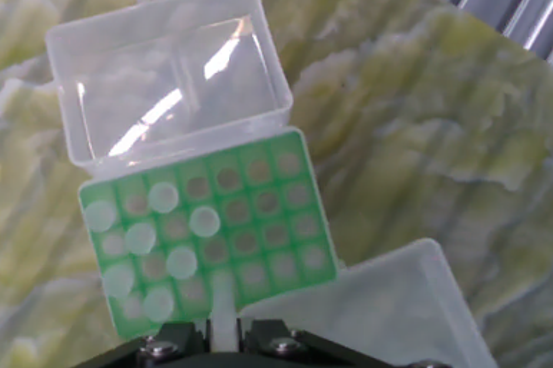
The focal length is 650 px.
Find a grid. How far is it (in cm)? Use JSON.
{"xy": [267, 252], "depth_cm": 34.1}
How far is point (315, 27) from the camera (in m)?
0.472
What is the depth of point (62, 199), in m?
0.470
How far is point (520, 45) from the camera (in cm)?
47.9
